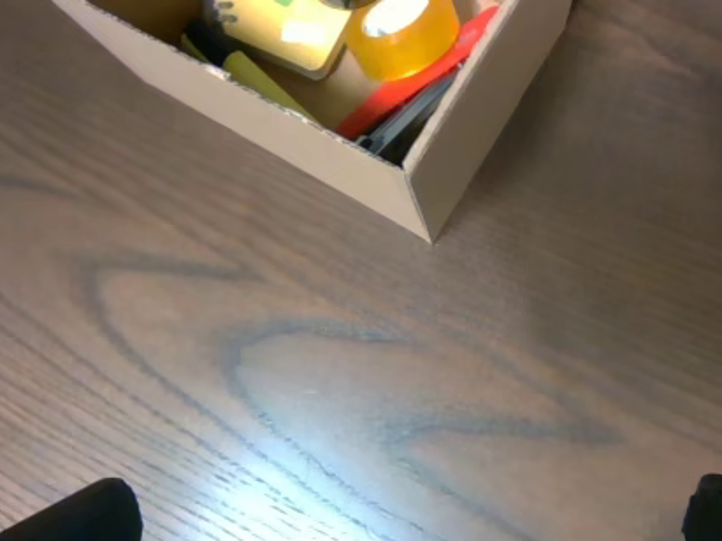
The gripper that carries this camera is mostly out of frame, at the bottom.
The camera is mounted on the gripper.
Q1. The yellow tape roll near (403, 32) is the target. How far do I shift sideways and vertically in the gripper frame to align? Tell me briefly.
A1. Shift 2 millimetres to the left and 80 millimetres up.

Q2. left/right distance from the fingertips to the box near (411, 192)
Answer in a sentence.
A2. The arm's lateral step to align the jaws with the box near (411, 192) is 2 millimetres to the right.

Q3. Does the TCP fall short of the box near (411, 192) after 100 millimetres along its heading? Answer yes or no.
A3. Yes

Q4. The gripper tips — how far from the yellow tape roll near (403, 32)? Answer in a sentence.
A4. The yellow tape roll near (403, 32) lies roughly 230 millimetres from the fingertips.

